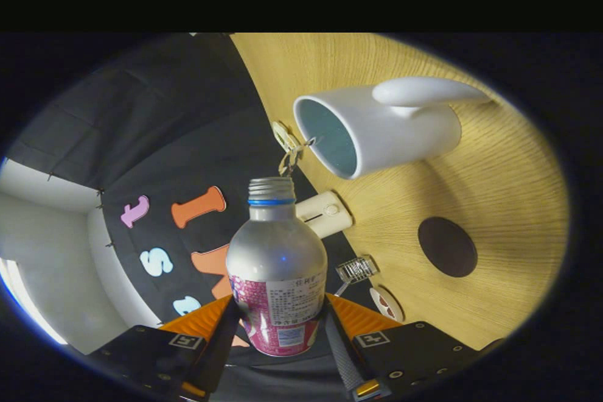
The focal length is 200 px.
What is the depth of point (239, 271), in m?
0.107
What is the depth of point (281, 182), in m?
0.109
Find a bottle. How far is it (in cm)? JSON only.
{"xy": [277, 256], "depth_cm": 10.1}
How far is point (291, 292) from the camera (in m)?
0.104
